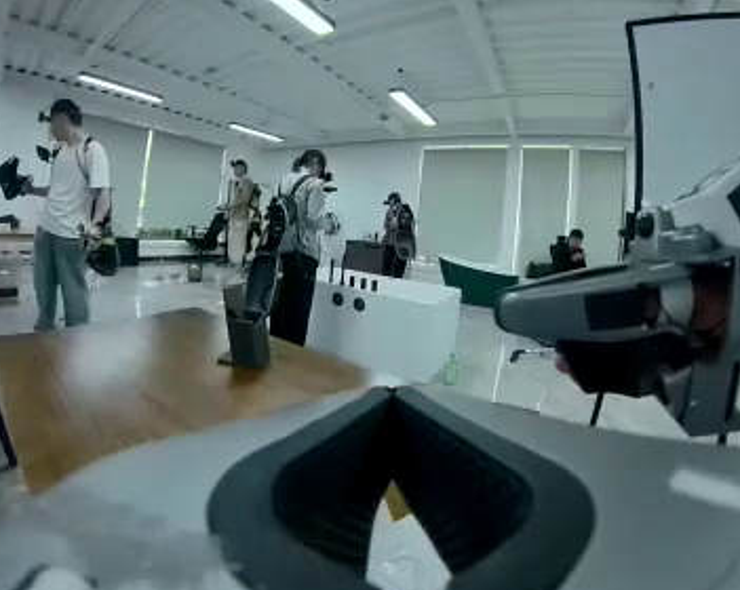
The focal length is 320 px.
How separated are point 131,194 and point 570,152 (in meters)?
6.72

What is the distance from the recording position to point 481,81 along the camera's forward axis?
2953mm

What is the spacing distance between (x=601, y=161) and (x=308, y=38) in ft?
13.04

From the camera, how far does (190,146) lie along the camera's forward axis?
14.970 ft

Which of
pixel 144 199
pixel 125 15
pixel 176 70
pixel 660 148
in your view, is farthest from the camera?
pixel 144 199

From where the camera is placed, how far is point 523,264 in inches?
162.69

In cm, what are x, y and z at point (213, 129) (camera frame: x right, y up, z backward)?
(-271.1, 270.9, -461.2)

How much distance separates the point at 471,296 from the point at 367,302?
263.1 cm

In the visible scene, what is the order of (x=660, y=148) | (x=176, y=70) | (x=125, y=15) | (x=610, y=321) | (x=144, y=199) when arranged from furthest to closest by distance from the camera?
(x=144, y=199)
(x=176, y=70)
(x=125, y=15)
(x=660, y=148)
(x=610, y=321)

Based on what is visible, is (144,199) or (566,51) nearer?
(566,51)

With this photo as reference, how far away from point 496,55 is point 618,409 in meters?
3.21

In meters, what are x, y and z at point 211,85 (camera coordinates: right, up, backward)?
(-2.274, 2.828, -3.553)

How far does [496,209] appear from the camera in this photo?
4.11 m

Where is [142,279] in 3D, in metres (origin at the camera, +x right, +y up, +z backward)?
(-3.163, 0.097, -3.952)

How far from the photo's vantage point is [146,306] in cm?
303.3

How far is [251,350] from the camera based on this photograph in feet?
2.12

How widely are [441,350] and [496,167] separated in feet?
9.55

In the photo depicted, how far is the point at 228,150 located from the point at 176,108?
3.750ft

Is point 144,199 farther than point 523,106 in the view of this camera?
Yes

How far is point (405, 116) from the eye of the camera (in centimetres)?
404.5

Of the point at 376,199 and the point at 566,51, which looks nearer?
the point at 566,51

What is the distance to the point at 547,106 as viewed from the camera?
3.23 m

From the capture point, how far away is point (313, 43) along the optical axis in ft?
8.28
